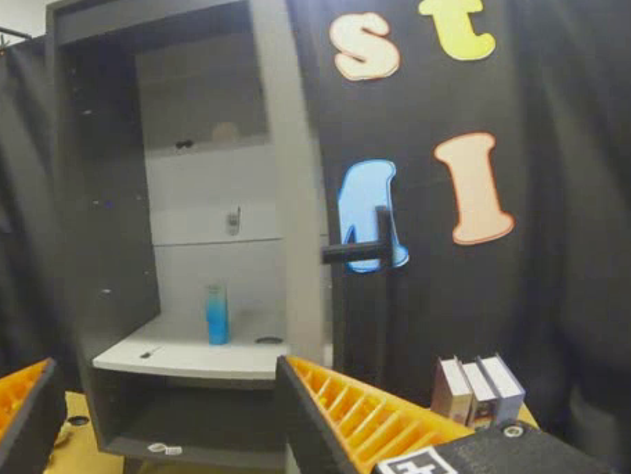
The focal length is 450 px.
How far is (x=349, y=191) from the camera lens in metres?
1.15

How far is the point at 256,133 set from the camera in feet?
2.66

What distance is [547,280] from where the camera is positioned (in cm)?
103.9

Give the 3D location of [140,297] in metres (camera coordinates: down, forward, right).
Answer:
(0.134, 0.785, -0.313)

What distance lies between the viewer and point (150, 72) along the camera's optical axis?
814mm

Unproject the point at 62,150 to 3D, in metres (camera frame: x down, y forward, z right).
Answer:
(-0.142, 0.578, -0.366)

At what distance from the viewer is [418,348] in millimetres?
1127

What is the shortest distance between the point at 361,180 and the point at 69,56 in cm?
76.2

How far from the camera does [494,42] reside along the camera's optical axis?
1.05m

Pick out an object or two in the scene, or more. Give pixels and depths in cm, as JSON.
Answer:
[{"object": "small blue bottle", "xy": [217, 313], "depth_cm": 73.3}]

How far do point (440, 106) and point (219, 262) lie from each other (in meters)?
0.71

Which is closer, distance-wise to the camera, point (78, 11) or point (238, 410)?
point (78, 11)

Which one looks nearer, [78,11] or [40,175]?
[78,11]

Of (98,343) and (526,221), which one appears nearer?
(98,343)

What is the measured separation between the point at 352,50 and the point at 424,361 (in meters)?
0.94

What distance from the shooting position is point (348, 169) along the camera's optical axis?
1143 mm

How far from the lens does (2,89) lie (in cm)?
106.9

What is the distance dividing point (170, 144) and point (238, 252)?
274 millimetres
